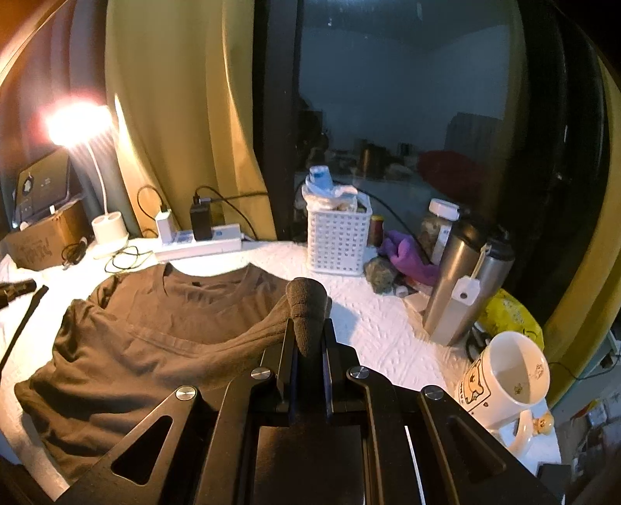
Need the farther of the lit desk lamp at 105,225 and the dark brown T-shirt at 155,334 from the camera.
The lit desk lamp
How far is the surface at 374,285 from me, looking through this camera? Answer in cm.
36.2 centimeters
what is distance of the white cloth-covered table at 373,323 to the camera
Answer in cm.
31.5 centimeters
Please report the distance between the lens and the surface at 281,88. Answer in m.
0.339 meters
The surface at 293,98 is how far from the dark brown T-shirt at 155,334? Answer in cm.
44.6 centimeters
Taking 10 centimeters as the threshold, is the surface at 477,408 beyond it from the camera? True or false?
True
